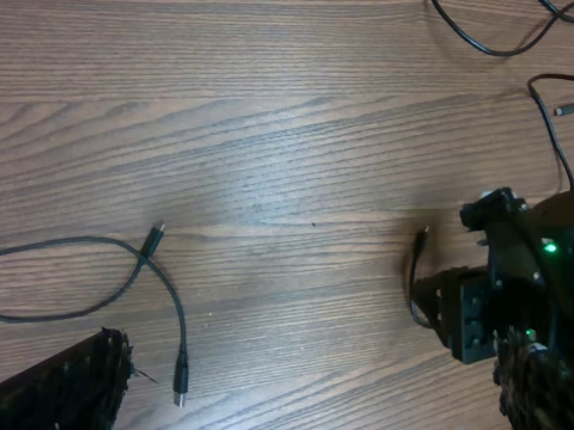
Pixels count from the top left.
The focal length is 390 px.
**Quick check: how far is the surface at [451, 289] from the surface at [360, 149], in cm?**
~17.5 cm

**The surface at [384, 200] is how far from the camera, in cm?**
~40.7 cm

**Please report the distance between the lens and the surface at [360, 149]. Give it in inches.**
~15.9 in

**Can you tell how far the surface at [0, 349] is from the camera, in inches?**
~13.7 in

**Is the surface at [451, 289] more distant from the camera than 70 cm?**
No

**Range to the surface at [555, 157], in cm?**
~44.4 cm

